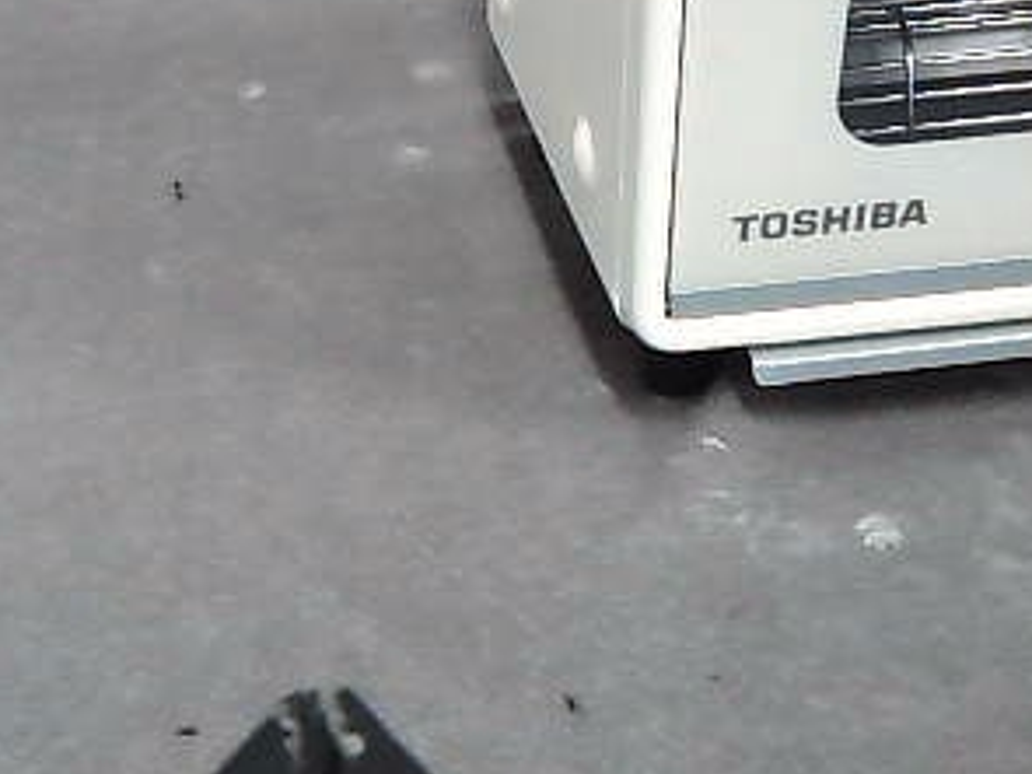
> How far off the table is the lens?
21.2cm
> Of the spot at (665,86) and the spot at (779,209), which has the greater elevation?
the spot at (665,86)
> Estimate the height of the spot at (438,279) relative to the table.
0.0cm
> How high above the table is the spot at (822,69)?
8.6cm
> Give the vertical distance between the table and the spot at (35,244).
0.0cm
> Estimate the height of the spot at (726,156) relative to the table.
6.8cm
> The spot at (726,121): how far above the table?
7.6cm
